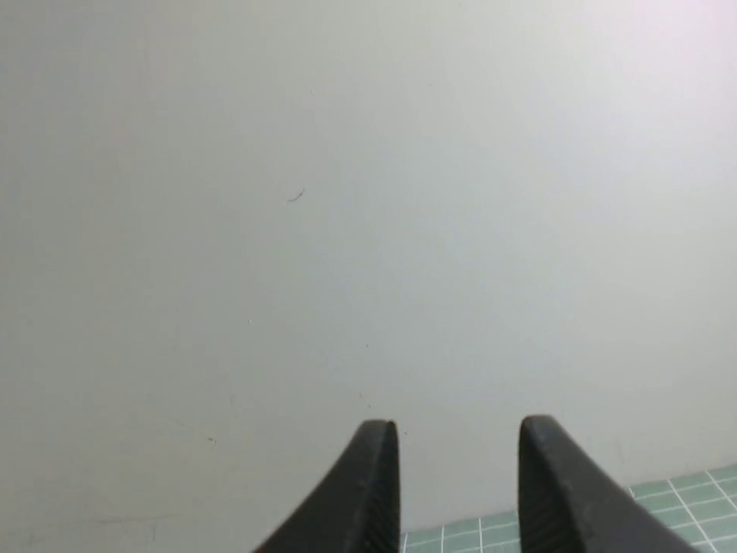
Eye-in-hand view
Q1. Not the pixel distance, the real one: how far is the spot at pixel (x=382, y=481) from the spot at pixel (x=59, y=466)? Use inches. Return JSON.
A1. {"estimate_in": 31.3}

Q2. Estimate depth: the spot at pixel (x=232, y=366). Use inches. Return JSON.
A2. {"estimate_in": 29.9}

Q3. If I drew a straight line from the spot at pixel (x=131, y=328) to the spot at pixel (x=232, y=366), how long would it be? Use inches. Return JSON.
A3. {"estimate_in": 4.4}

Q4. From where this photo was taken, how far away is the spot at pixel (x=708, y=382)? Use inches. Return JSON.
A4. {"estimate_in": 29.2}

